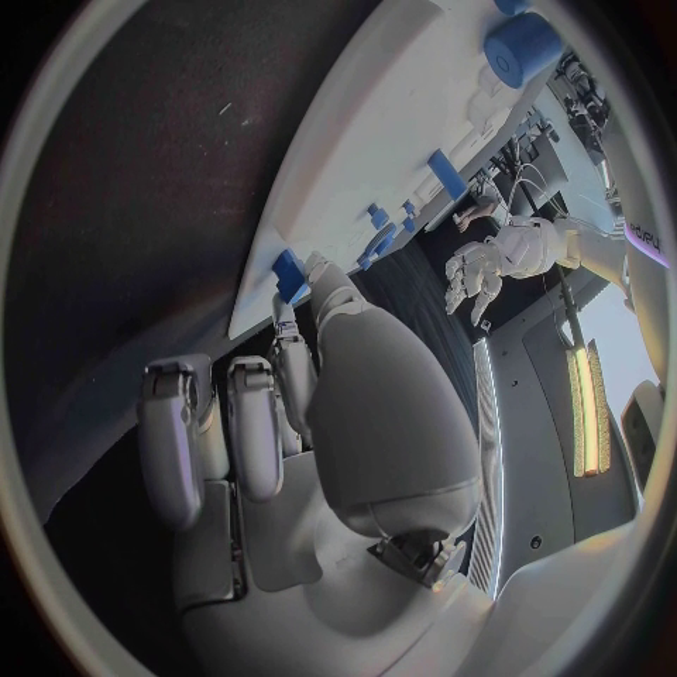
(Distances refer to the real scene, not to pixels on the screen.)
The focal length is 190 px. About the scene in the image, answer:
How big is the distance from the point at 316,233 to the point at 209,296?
0.073 meters

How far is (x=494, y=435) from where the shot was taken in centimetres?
121.4

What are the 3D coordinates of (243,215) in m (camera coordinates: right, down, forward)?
(-0.043, -0.047, 0.078)

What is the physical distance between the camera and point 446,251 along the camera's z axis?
2.022 meters

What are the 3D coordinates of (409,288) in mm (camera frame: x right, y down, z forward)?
(613, -318, 1433)

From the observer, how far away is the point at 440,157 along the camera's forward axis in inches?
4.41

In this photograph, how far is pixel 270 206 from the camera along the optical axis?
81mm

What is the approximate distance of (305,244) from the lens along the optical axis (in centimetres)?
13.0

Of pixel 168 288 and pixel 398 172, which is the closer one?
pixel 168 288

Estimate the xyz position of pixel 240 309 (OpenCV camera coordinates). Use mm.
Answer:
(-72, -18, 136)

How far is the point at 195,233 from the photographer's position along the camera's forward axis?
63 millimetres

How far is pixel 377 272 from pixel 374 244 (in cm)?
93.8

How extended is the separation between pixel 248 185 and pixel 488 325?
3.030 meters

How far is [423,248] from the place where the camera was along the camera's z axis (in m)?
2.158

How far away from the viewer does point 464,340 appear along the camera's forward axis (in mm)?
2101

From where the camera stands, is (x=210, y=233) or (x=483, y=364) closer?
(x=210, y=233)

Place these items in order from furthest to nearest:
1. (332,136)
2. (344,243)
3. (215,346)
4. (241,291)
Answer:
(344,243)
(215,346)
(241,291)
(332,136)

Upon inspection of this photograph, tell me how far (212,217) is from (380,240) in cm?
24.7

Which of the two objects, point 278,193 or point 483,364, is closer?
point 278,193

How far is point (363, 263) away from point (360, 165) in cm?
23.5

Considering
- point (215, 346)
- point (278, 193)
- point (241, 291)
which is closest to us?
point (278, 193)

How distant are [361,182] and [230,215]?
2.69 inches

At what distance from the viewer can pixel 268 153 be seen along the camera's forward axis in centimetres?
6.1
